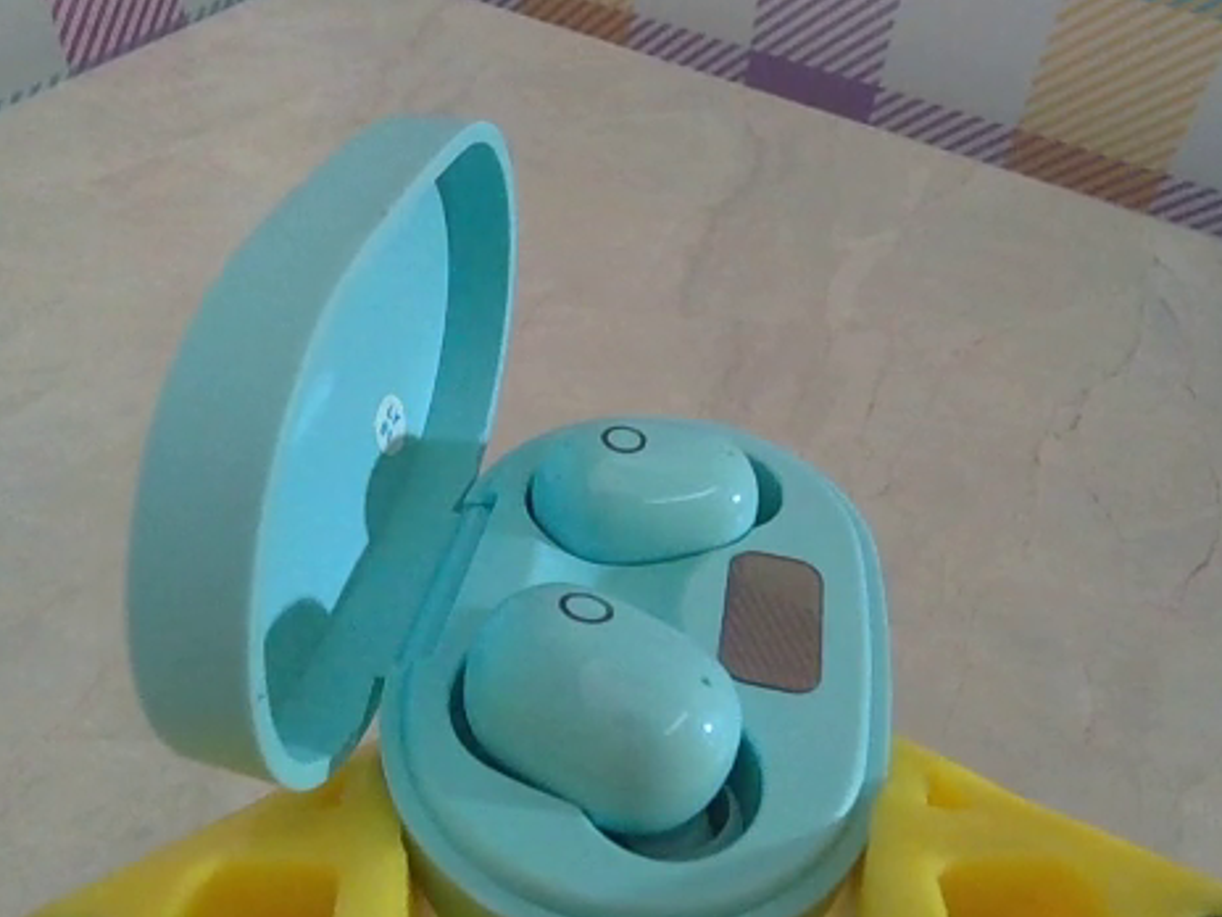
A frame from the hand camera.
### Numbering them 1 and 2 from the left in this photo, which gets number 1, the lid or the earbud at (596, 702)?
the lid

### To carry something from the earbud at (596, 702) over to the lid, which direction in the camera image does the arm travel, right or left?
left

